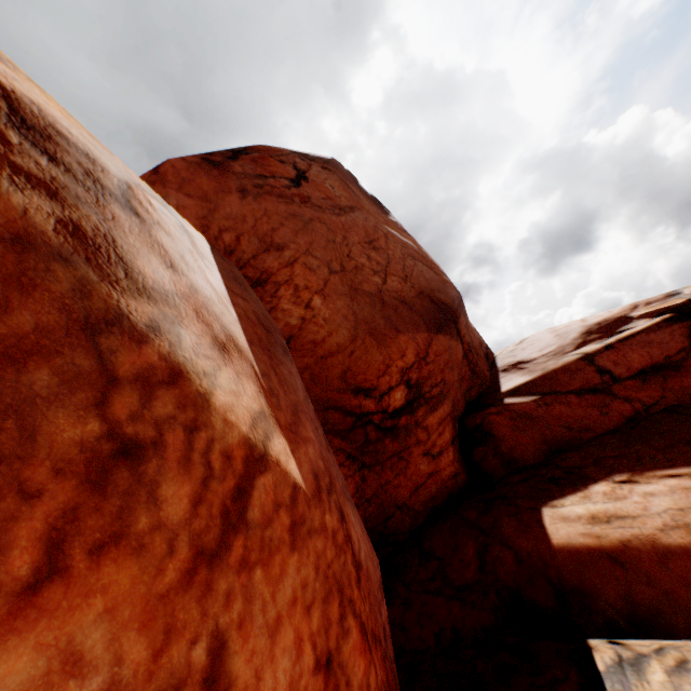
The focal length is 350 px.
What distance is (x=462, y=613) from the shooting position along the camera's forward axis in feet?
20.4

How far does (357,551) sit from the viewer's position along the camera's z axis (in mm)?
3525

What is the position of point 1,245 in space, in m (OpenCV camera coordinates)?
(-1.30, -0.38, 1.31)

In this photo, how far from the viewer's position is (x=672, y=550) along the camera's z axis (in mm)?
5590

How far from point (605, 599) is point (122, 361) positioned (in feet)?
24.9

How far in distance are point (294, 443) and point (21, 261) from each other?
230cm

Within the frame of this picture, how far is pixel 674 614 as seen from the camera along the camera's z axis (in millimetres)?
5047

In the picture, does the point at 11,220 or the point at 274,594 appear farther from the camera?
the point at 274,594

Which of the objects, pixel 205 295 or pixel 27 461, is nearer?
pixel 27 461

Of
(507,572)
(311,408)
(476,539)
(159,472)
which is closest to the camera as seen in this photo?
(159,472)

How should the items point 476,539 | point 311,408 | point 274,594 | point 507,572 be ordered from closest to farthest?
point 274,594
point 311,408
point 507,572
point 476,539

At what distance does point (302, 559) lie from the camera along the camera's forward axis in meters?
2.49

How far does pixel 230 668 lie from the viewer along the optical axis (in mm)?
1713

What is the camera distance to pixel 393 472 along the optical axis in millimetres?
8516

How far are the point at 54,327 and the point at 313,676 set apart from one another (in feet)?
8.49

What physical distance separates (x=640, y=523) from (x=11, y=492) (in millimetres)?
8464

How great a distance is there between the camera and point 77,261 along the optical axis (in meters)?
1.56

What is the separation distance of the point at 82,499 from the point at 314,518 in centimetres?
184

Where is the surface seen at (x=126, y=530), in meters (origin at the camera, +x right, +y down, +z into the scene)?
(-0.91, 0.77, 1.44)

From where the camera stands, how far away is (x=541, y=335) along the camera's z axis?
13.5 meters

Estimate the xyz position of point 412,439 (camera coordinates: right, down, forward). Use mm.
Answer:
(1654, 2316, 8469)

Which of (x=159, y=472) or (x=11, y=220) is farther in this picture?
(x=159, y=472)

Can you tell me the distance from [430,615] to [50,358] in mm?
7644
